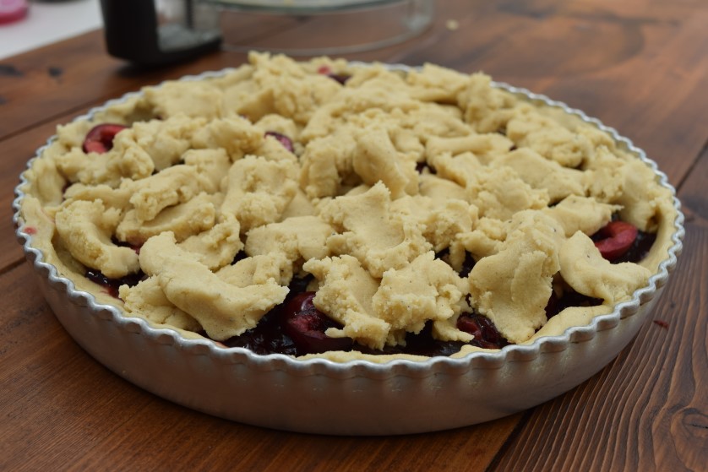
[INFO] farther object (the metal baking dish at (352, 380) | the shortbread topping): shortbread topping
[INFO] camera-to-dough piece at (206, 290) distance (centimetres): 45.7
[INFO] the surface at (117, 263) camera range (centimetres): 49.6
